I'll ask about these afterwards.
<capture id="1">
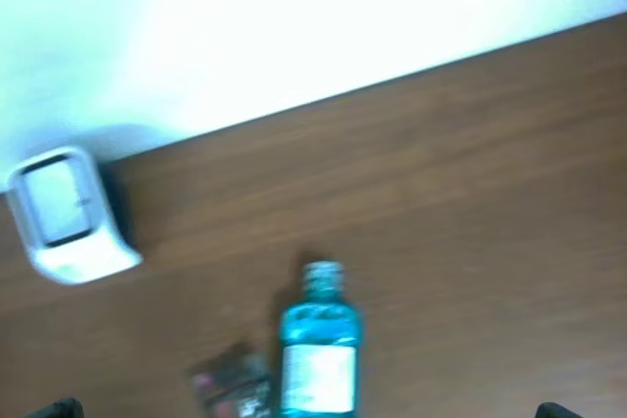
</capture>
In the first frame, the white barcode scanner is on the left.
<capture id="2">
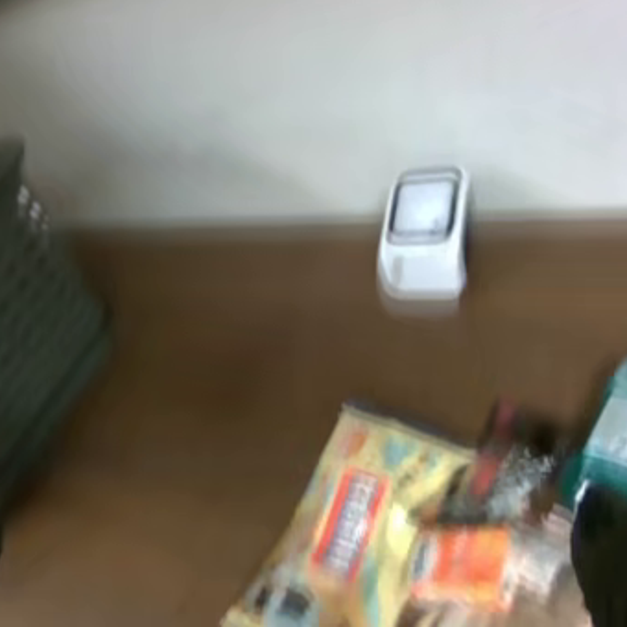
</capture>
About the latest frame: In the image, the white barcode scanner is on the right.
